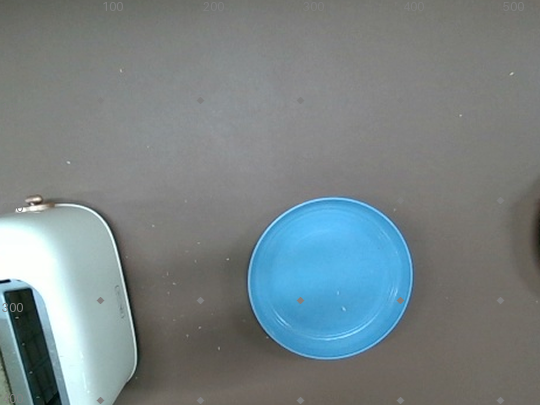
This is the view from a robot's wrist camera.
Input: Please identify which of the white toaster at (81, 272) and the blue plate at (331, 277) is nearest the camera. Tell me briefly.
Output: The white toaster, I think.
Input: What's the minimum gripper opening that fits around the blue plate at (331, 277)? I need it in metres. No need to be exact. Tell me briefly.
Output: Around 0.20 m, I'd say.
